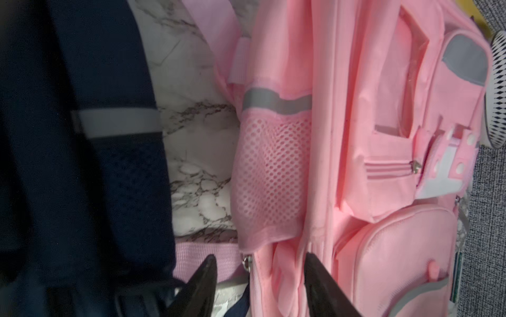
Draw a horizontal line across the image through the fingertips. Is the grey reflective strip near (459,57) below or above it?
above
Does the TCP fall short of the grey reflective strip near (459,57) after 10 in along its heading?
no
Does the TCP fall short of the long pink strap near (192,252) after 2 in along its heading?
no
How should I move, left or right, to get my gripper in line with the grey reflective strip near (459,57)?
right
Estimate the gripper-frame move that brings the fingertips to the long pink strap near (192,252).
left 1.9 in / down 1.2 in / forward 1.1 in
